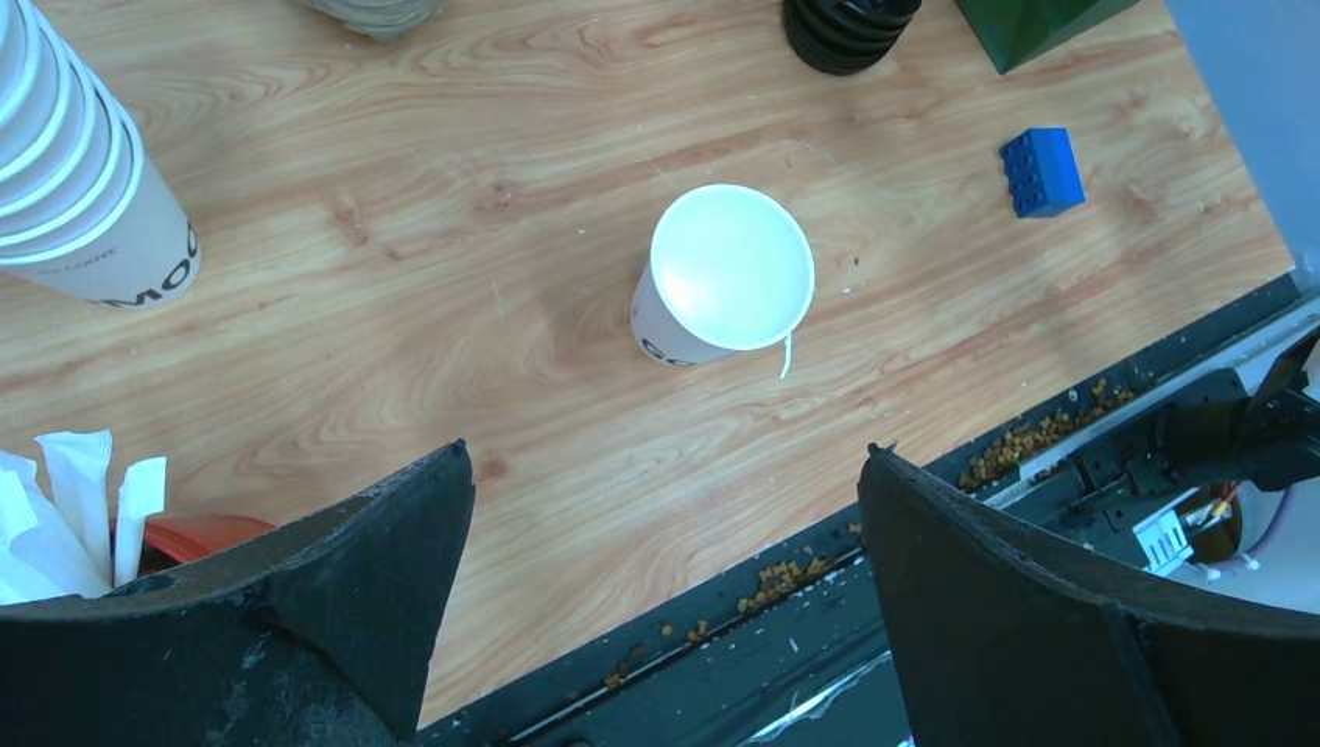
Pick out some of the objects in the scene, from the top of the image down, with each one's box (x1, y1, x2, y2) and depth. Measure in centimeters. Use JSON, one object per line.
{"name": "white paper cup", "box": [0, 19, 87, 209], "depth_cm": 22.6}
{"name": "white paper cup", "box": [0, 65, 114, 233], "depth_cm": 23.8}
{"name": "white paper cup", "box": [0, 76, 134, 257], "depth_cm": 25.1}
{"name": "white paper cup", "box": [0, 103, 201, 310], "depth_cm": 30.7}
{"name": "blue toy brick", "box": [999, 128, 1085, 218], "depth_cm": 52.4}
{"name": "white paper cup", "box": [630, 184, 814, 366], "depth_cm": 34.4}

